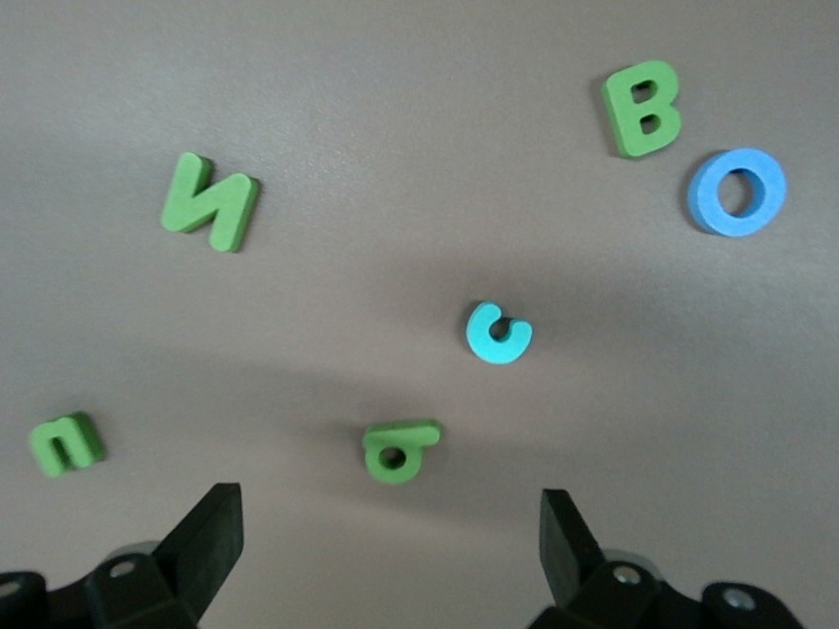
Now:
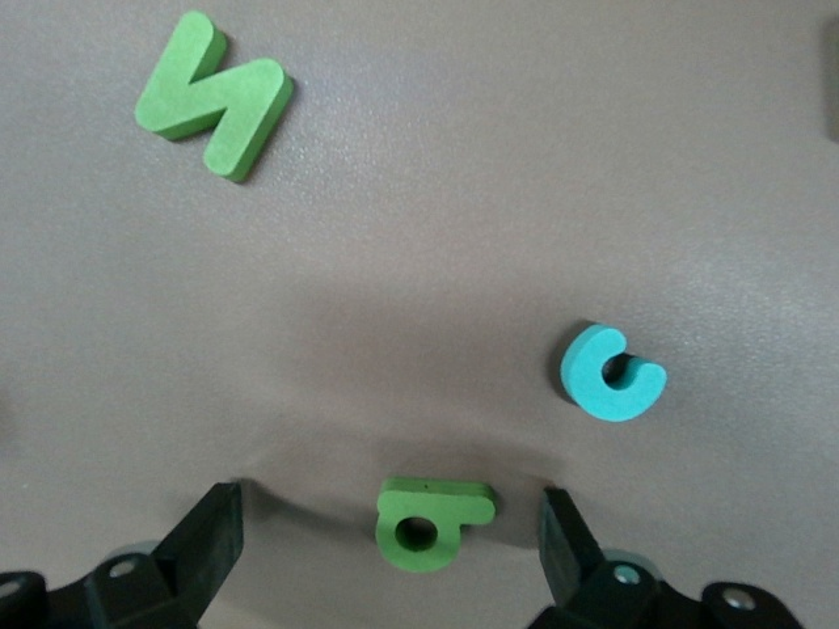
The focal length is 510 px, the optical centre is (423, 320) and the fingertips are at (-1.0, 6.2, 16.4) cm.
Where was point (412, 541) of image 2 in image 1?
[390, 463]
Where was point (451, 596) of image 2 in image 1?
[425, 496]
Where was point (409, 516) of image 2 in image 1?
[385, 447]
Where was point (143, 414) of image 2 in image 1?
[202, 412]
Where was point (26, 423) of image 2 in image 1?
[127, 432]
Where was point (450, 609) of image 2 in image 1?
[426, 505]
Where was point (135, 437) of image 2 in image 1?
[200, 428]
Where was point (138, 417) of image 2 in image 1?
[199, 415]
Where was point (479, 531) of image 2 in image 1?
[432, 448]
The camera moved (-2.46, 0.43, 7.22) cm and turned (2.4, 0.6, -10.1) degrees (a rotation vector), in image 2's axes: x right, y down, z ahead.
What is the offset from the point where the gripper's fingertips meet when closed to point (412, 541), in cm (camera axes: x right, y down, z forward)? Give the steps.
Match in image 1: (390, 463)
Lens distortion: small
Without the rotation = (390, 463) rotated by (-2.4, -0.6, 10.1) degrees = (357, 478)
Shift in y = 478 − 541 = -63 px
Pixels from centre = 478 − 320 = 158 px
Depth = (focal length × move down − pixels from centre × move ahead) ÷ shift = (510 × 0.43 − 158 × 7.22) ÷ (-63) = (219.3 − 1140.76) ÷ (-63) = -921.46 ÷ (-63) = 14.6 cm
Right of the camera = (x − centre x) × depth ÷ focal length = (412 − 423) × 14.6 ÷ 510 = -0.3 cm
Down from the camera = (y − centre y) × depth ÷ focal length = (541 − 320) × 14.6 ÷ 510 = 6.3 cm
From the fingertips = (right, down, depth) − fingertips = (-0.3, 6.3, 14.6) − (-1.0, 6.2, 16.4) = (0.7, 0.1, -1.8) cm
Is that point where the fingertips would close? yes
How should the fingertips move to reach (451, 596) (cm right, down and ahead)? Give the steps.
Match in image 1: (425, 496)
Lens distortion: small
Without the rotation = (425, 496) rotated by (-2.4, -0.6, 10.1) degrees = (386, 517)
Shift in y = 517 − 596 = -79 px
Pixels from centre = 517 − 320 = 197 px
Depth = (focal length × move down − pixels from centre × move ahead) ÷ shift = (510 × 0.43 − 197 × 7.22) ÷ (-79) = (219.3 − 1422.34) ÷ (-79) = -1203.04 ÷ (-79) = 15.2 cm
Right of the camera = (x − centre x) × depth ÷ focal length = (451 − 423) × 15.2 ÷ 510 = 0.8 cm
Down from the camera = (y − centre y) × depth ÷ focal length = (596 − 320) × 15.2 ÷ 510 = 8.2 cm
From the fingertips = (right, down, depth) − fingertips = (0.8, 8.2, 15.2) − (-1.0, 6.2, 16.4) = (1.8, 2.0, -1.2) cm
Is that point where the fingertips would close? no
